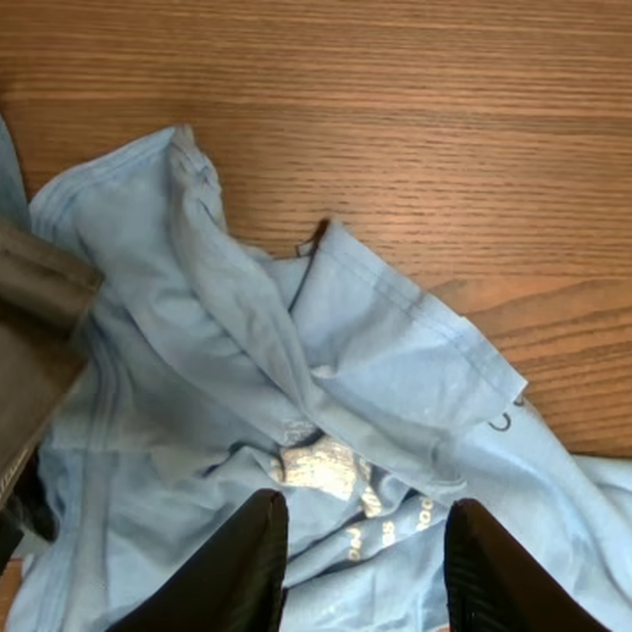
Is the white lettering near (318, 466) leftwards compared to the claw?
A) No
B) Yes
B) Yes
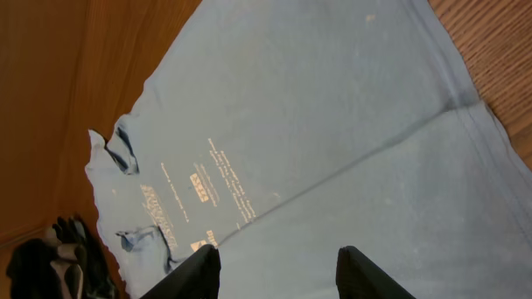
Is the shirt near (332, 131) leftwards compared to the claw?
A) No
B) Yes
A) No
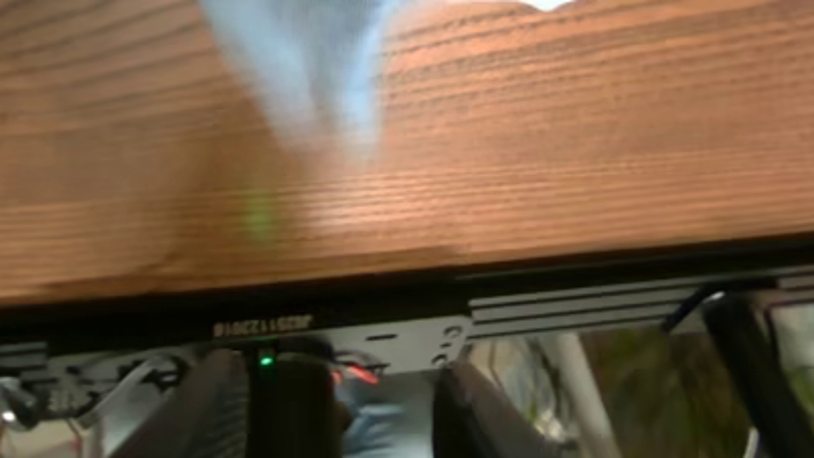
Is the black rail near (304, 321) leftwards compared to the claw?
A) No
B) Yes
B) Yes
